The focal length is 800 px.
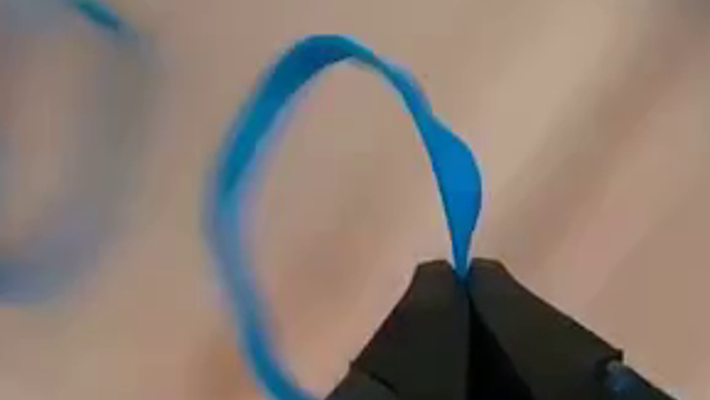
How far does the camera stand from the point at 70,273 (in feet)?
0.643

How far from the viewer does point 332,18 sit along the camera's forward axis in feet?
0.650

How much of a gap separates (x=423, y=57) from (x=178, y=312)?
9.4 centimetres

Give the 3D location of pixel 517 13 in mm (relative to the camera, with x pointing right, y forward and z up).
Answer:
(45, 219, 52)

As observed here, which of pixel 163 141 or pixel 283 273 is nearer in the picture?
pixel 163 141

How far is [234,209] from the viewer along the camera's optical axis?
207 millimetres

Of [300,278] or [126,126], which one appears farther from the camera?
[300,278]

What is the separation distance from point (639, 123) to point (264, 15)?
0.131 metres

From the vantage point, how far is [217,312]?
217 millimetres

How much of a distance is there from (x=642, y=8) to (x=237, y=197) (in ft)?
0.438

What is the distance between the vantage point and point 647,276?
0.280 metres

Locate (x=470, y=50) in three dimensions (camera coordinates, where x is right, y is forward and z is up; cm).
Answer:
(3.2, 21.7, 4.1)

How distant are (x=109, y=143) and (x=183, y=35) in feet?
0.100

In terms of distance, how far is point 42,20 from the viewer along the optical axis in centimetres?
17.2

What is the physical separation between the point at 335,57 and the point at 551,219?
0.094 meters

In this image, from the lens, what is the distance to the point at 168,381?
0.716ft

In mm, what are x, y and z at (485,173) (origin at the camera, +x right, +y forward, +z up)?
(39, 235, 8)

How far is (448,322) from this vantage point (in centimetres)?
8.4

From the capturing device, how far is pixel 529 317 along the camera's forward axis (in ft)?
0.282

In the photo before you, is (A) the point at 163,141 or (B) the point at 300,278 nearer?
(A) the point at 163,141

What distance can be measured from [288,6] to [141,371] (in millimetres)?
103
